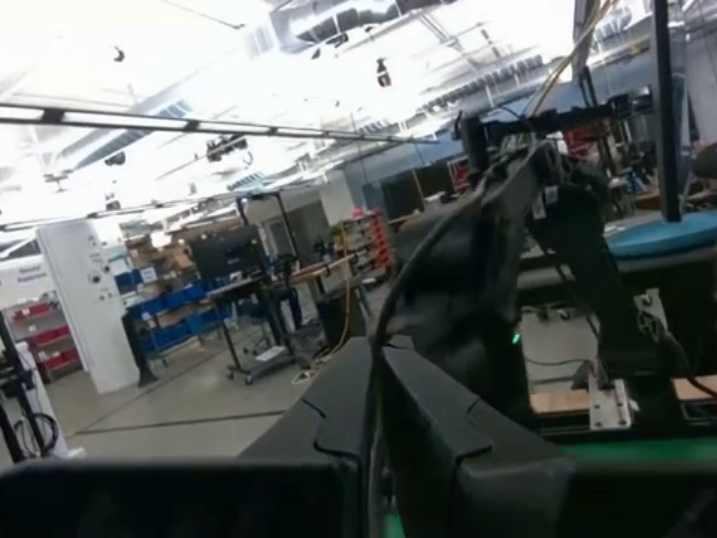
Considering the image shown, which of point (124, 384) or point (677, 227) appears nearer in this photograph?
point (677, 227)

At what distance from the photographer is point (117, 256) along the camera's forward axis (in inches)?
247.36

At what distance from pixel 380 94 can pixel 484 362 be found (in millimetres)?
6128

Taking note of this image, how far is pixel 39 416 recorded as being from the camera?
3.062 meters

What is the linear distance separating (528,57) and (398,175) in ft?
6.596

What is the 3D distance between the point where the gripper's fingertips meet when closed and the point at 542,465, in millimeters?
69

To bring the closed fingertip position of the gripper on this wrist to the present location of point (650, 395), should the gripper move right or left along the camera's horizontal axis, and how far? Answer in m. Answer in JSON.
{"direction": "right", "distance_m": 0.417}

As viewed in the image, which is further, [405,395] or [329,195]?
[329,195]

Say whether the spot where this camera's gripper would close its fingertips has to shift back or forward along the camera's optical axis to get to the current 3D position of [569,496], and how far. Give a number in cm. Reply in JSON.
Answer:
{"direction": "back", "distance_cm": 7.3}

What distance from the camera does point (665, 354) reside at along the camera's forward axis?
66.2 cm

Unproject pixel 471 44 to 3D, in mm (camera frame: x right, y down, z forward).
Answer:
(1313, -2638, 5755)

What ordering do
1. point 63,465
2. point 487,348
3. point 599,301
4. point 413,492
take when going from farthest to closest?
point 599,301 → point 487,348 → point 413,492 → point 63,465

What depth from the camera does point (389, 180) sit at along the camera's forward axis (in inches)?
235.32

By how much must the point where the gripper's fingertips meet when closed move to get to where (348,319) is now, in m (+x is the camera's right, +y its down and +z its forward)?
(-0.111, 0.491, 4.854)

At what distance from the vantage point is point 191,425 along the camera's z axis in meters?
4.242

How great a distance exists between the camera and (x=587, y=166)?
1.576 feet

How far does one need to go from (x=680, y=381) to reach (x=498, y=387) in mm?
666

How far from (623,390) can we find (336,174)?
568.4 cm

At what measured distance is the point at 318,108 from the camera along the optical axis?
613.1 centimetres

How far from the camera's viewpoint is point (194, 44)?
451.8 cm

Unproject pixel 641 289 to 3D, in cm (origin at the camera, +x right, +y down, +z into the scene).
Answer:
(58.8, 4.2, 103.8)

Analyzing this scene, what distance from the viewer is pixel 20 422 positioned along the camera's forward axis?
119.34 inches

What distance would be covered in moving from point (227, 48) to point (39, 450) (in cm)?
375.9

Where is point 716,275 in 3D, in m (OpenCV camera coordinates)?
(0.762, 0.014, 1.070)

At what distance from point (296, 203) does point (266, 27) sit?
7.299 feet

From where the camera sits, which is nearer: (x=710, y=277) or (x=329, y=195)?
(x=710, y=277)

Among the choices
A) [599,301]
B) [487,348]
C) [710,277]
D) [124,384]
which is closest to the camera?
[487,348]
